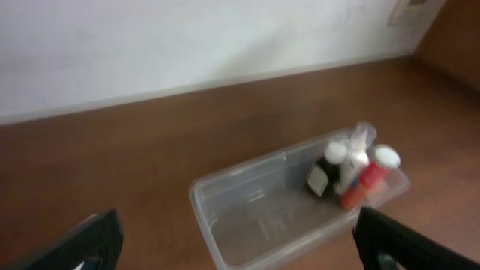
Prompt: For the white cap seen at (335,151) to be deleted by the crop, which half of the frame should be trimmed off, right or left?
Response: right

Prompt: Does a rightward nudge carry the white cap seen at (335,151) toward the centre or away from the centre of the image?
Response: away from the centre

